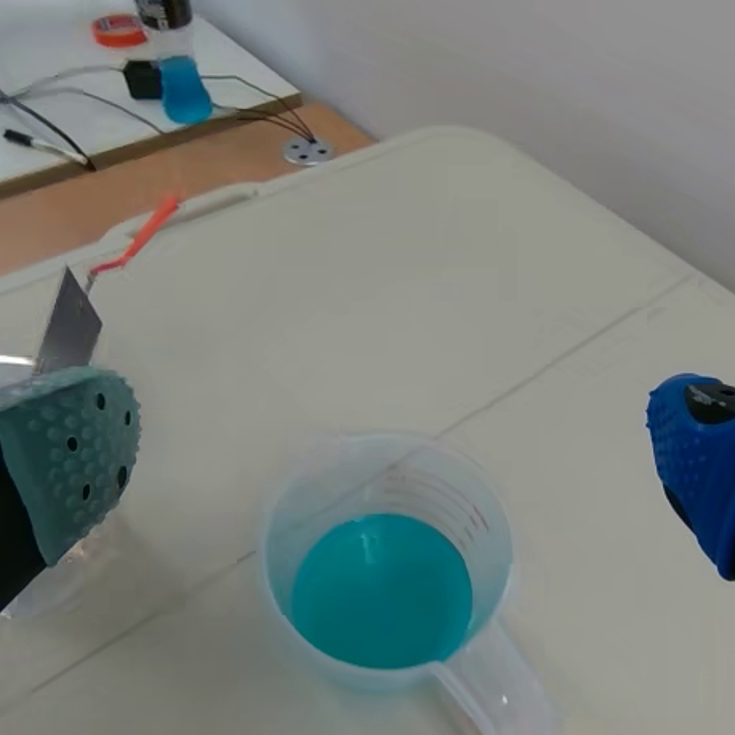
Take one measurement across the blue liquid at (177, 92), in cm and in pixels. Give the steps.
True span: about 6.1 cm
Endpoints: (162, 98), (201, 83)
Apparent span = sqrt((201 - 162)^2 + (98 - 83)^2) = 42 px
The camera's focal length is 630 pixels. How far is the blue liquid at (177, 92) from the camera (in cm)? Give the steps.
Depth = focal length * true span / apparent span = 630 * 6.1 / 42 = 91.5 cm
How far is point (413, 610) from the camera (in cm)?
27.9
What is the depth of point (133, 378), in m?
0.370
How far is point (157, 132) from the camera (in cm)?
90.1
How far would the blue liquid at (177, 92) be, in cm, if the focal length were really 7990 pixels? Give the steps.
Depth = focal length * true span / apparent span = 7990 * 6.1 / 42 = 1160.5 cm
